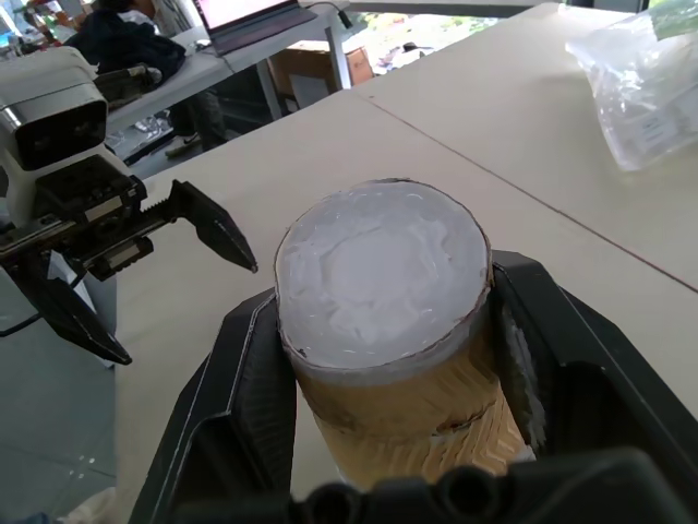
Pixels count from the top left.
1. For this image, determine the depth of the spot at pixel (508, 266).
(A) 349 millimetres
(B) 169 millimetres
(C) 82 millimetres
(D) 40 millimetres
(C) 82 millimetres
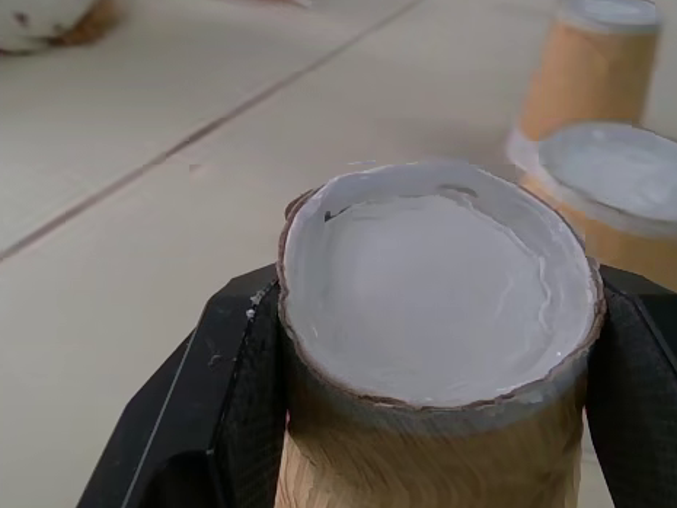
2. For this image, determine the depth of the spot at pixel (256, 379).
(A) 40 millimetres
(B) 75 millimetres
(B) 75 millimetres
